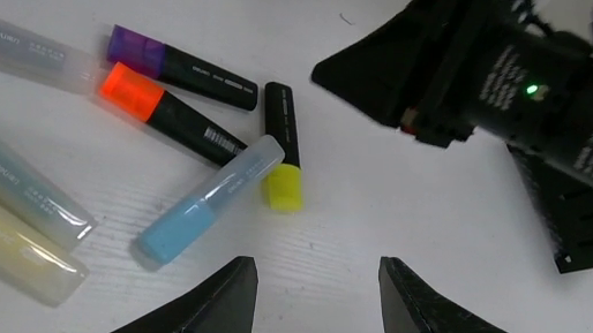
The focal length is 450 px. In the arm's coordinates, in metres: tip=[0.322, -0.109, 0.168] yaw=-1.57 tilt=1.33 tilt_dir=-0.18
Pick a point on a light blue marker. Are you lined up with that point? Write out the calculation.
Light blue marker: at (196, 212)
Spot straight below the gripper: (166, 325)
Gap right in the image ≈ 0.004 m
Gap up in the image ≈ 0.066 m
Image right, in the arm's axes = (cos(yaw), sin(yaw)) = (cos(-1.57), sin(-1.57)) = (0.001, -1.000)
Image up, in the arm's axes = (-sin(yaw), cos(yaw)) = (1.000, 0.001)
Move = gap right * image right + gap up * image up = 0.004 * (0.001, -1.000) + 0.066 * (1.000, 0.001) = (0.066, -0.004) m
Target = tip + move = (0.322, -0.109) + (0.066, -0.004) = (0.388, -0.113) m
Length of the move = sqrt(0.066^2 + (-0.004)^2) = 0.066 m
Lined up (within 0.02 m)? 0.066 >= 0.02, so no
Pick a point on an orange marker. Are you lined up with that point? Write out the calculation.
Orange marker: at (132, 91)
Spot straight below the gripper: (166, 325)
Gap right in the image ≈ -0.045 m
Gap up in the image ≈ 0.136 m
Image right, in the arm's axes = (cos(yaw), sin(yaw)) = (cos(-1.57), sin(-1.57)) = (0.001, -1.000)
Image up, in the arm's axes = (-sin(yaw), cos(yaw)) = (1.000, 0.001)
Move = gap right * image right + gap up * image up = -0.045 * (0.001, -1.000) + 0.136 * (1.000, 0.001) = (0.136, 0.045) m
Target = tip + move = (0.322, -0.109) + (0.136, 0.045) = (0.458, -0.064) m
Length of the move = sqrt(0.136^2 + 0.045^2) = 0.143 m
Lined up (within 0.02 m)? 0.143 >= 0.02, so no
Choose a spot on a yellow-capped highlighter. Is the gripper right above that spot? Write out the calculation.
Yellow-capped highlighter: at (283, 187)
Spot straight below the gripper: (166, 325)
Gap right in the image ≈ 0.066 m
Gap up in the image ≈ 0.102 m
Image right, in the arm's axes = (cos(yaw), sin(yaw)) = (cos(-1.57), sin(-1.57)) = (0.001, -1.000)
Image up, in the arm's axes = (-sin(yaw), cos(yaw)) = (1.000, 0.001)
Move = gap right * image right + gap up * image up = 0.066 * (0.001, -1.000) + 0.102 * (1.000, 0.001) = (0.102, -0.066) m
Target = tip + move = (0.322, -0.109) + (0.102, -0.066) = (0.424, -0.175) m
Length of the move = sqrt(0.102^2 + (-0.066)^2) = 0.121 m
Lined up (within 0.02 m)? 0.121 >= 0.02, so no
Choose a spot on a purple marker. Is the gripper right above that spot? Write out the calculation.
Purple marker: at (158, 60)
Spot straight below the gripper: (166, 325)
Gap right in the image ≈ -0.033 m
Gap up in the image ≈ 0.166 m
Image right, in the arm's axes = (cos(yaw), sin(yaw)) = (cos(-1.57), sin(-1.57)) = (0.001, -1.000)
Image up, in the arm's axes = (-sin(yaw), cos(yaw)) = (1.000, 0.001)
Move = gap right * image right + gap up * image up = -0.033 * (0.001, -1.000) + 0.166 * (1.000, 0.001) = (0.166, 0.033) m
Target = tip + move = (0.322, -0.109) + (0.166, 0.033) = (0.488, -0.076) m
Length of the move = sqrt(0.166^2 + 0.033^2) = 0.169 m
Lined up (within 0.02 m)? 0.169 >= 0.02, so no
